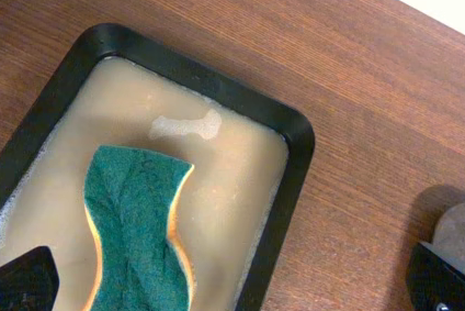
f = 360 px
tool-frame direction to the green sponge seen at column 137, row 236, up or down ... down
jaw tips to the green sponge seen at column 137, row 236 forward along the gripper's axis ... 0.106 meters
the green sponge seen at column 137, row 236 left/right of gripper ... left
